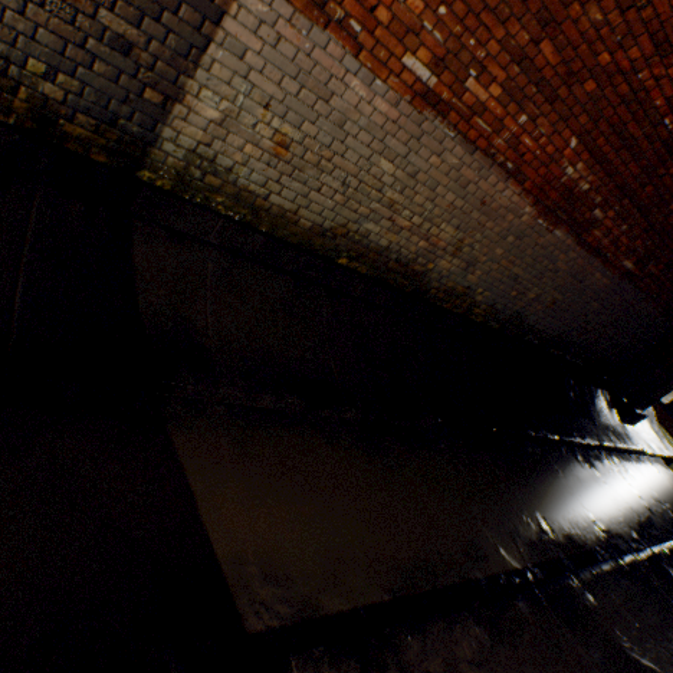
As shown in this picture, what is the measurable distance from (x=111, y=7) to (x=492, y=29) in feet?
8.87

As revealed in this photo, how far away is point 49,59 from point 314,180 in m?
1.99

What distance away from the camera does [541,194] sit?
513 cm

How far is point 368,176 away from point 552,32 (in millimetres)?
1809

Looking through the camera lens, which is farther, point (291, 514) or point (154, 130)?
point (154, 130)

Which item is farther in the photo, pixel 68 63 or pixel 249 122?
pixel 249 122

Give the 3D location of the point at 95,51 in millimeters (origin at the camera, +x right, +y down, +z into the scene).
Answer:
(-1488, -1760, 2841)

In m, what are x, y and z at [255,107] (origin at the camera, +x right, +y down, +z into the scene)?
(-0.60, -1.70, 3.41)

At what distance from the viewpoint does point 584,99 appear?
429cm

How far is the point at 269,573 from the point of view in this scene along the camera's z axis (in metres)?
2.58

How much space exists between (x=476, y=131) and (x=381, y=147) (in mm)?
948

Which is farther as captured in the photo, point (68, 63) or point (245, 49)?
point (245, 49)

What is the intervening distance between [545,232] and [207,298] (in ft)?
13.8

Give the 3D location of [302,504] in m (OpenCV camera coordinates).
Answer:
(-0.23, 1.13, 3.10)

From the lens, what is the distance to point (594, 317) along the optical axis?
770 centimetres

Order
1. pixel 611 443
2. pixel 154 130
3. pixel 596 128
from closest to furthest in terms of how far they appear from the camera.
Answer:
pixel 154 130, pixel 596 128, pixel 611 443

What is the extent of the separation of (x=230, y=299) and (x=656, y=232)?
603 cm

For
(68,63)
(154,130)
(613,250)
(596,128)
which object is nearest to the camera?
(68,63)

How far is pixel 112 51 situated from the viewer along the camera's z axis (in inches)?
113

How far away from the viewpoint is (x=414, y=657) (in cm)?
259

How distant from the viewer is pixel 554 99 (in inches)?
166

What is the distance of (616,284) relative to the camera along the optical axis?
716 cm

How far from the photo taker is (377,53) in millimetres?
3433
